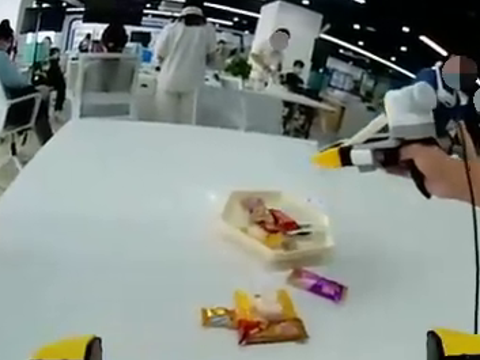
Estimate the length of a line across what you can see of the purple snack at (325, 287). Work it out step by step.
Actual span ≈ 8.9 cm
Opposite edges: (289, 273), (345, 296)
Apparent span = sqrt((345 - 289)^2 + (296 - 273)^2) = 61 px
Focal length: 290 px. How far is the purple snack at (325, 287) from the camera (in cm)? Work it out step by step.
Distance from the camera = focal length * actual span / apparent span = 290 * 8.9 / 61 = 42.3 cm
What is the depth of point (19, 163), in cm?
169.3
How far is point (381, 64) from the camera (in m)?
5.104
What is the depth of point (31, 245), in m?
0.330
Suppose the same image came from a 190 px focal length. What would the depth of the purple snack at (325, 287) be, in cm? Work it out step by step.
Distance from the camera = focal length * actual span / apparent span = 190 * 8.9 / 61 = 27.7 cm
